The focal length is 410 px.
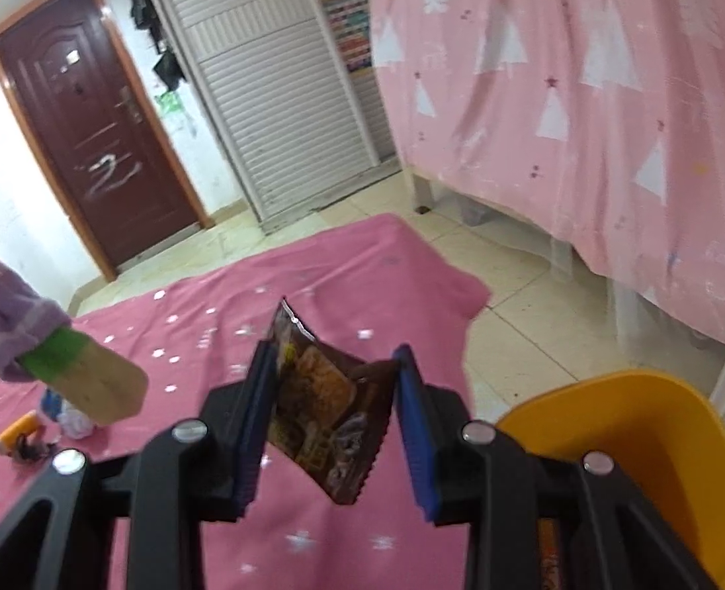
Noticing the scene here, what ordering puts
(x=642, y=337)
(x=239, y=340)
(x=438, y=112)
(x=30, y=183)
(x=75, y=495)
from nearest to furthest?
(x=75, y=495)
(x=239, y=340)
(x=642, y=337)
(x=438, y=112)
(x=30, y=183)

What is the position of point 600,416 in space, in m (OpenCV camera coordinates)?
(0.210, 0.109, 0.303)

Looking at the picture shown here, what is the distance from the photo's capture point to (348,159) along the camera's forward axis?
88.32 inches

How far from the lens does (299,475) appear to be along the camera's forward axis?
18.8cm

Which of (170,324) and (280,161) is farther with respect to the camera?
(280,161)

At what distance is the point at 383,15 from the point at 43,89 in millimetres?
2226

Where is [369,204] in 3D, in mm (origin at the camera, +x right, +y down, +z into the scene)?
(40, -481, 2151)

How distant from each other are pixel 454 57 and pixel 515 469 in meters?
1.356

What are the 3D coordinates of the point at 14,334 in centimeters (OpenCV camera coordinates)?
(-14.6, 2.1, 12.6)

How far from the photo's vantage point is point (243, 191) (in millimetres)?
2099

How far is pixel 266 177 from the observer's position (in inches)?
82.92

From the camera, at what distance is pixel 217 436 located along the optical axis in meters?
0.079

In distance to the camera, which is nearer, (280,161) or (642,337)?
(642,337)

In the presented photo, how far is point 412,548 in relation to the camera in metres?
0.144

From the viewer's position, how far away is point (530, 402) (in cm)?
29.4

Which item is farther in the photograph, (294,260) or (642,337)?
(642,337)

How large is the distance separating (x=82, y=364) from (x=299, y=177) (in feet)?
7.090

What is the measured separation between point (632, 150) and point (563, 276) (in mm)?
470

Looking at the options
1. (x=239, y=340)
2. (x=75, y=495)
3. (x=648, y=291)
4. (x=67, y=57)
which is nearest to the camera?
(x=75, y=495)

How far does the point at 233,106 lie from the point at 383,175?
95.4 cm

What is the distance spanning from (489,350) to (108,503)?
119.1cm

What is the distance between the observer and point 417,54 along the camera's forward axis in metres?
1.282

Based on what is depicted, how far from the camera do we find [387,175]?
2323 mm
